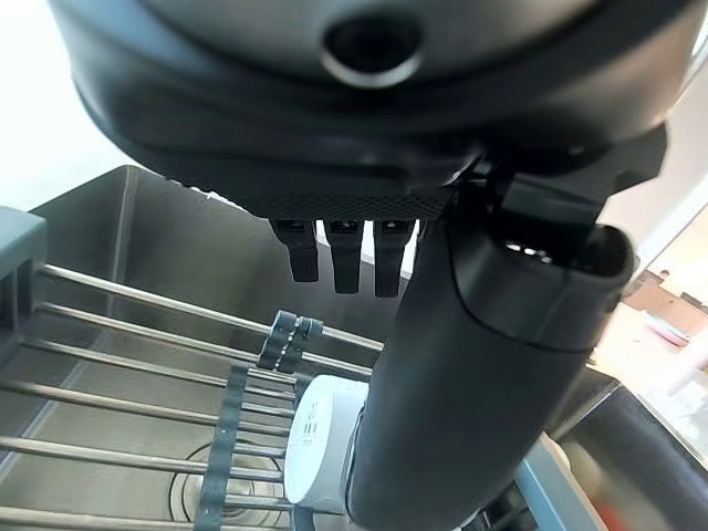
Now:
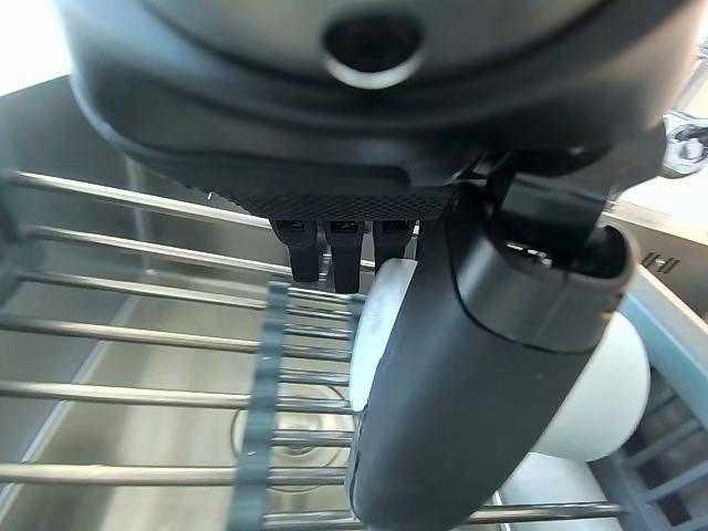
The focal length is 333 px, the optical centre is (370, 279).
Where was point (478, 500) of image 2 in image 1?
on the gripper
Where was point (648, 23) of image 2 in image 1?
on the gripper
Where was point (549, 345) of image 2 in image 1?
on the gripper
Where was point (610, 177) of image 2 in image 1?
on the gripper
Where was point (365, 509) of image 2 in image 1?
on the gripper
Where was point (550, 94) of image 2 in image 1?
on the gripper
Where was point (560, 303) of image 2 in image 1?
on the gripper
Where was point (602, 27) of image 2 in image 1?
on the gripper
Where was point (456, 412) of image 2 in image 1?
on the gripper
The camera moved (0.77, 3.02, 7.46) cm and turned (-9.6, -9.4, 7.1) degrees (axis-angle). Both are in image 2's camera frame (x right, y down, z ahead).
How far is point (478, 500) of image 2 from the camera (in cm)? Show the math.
Match in image 1: it moves with the camera, so can't triangulate
Depth by eye ≈ 7.3 cm
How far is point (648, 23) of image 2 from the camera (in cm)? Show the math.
Match in image 1: it moves with the camera, so can't triangulate
Depth by eye ≈ 3.8 cm
